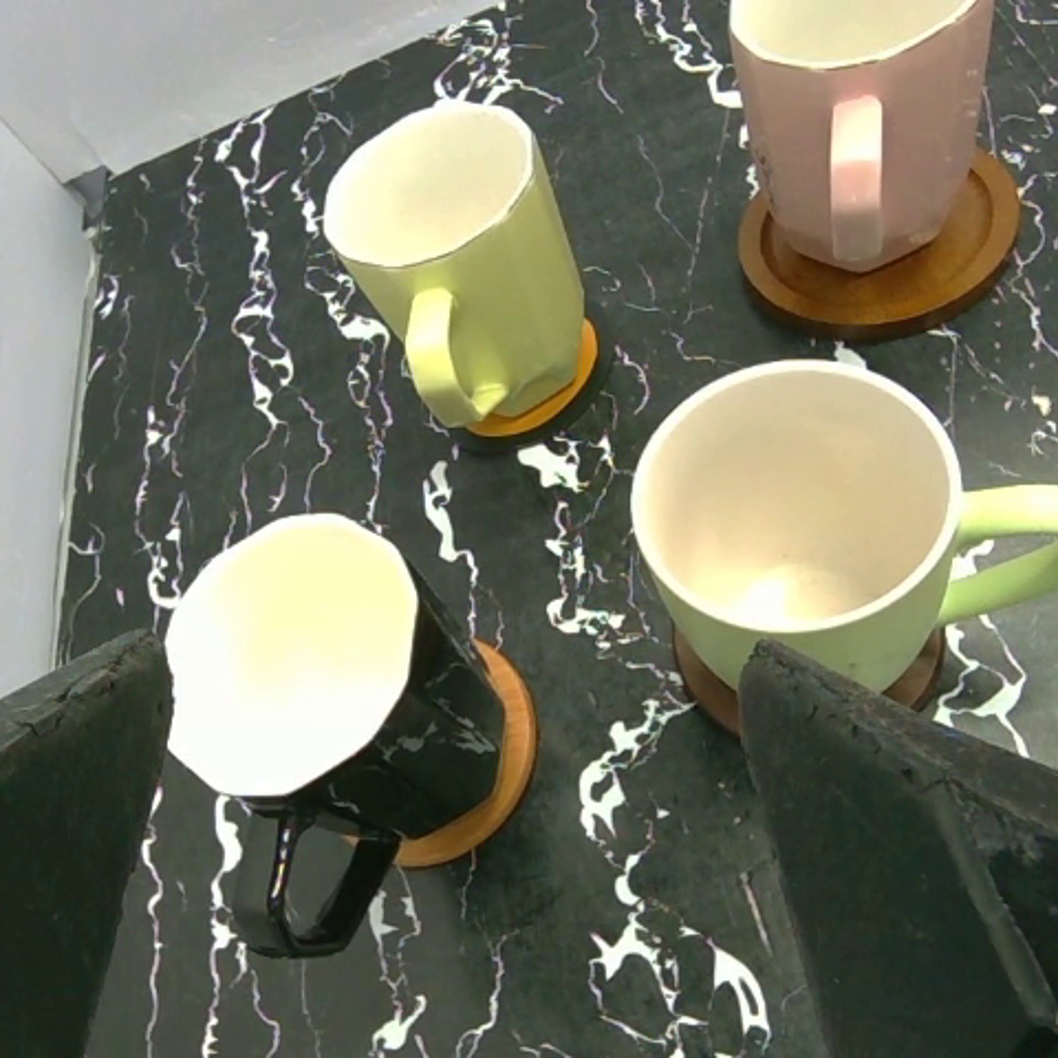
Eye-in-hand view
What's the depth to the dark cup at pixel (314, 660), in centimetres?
27.1 centimetres
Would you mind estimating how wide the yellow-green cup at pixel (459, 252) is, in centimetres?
7.7 centimetres
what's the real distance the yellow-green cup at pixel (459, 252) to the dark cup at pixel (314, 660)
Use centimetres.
15.0 centimetres
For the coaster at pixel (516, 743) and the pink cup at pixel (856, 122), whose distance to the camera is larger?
the coaster
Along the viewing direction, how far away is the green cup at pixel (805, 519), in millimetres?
302 millimetres
